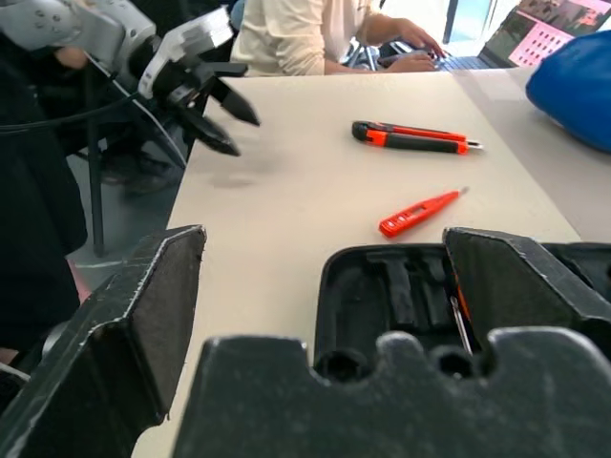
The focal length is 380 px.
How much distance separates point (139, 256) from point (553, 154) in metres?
0.507

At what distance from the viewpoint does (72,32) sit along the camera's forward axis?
360mm

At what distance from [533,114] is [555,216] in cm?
22.0

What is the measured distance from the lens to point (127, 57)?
1.263ft

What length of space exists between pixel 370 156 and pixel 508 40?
858 mm

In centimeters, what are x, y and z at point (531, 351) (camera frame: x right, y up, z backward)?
(2.9, -1.6, -4.9)

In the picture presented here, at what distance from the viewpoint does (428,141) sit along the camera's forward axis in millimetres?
446

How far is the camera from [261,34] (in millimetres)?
846

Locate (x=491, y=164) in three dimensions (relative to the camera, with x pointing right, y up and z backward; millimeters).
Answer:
(213, 70, -435)

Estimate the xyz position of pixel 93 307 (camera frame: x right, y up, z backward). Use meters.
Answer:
(-0.034, -0.013, -0.060)

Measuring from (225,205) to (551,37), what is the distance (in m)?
0.943

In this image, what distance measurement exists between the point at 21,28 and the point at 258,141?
0.824 ft

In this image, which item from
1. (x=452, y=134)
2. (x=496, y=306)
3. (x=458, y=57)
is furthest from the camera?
(x=458, y=57)

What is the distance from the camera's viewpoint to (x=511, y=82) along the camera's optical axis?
0.598 meters

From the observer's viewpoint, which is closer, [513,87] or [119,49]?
[119,49]

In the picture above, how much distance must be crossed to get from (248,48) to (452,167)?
63.2 centimetres

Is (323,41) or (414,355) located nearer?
(414,355)

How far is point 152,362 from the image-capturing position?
64 millimetres

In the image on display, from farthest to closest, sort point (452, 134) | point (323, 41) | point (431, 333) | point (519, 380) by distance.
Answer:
point (323, 41) > point (452, 134) > point (431, 333) > point (519, 380)

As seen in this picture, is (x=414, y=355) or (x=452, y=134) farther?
(x=452, y=134)

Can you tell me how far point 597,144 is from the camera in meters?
0.432

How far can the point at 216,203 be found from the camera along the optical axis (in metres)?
0.393

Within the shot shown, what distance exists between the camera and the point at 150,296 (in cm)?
6.5
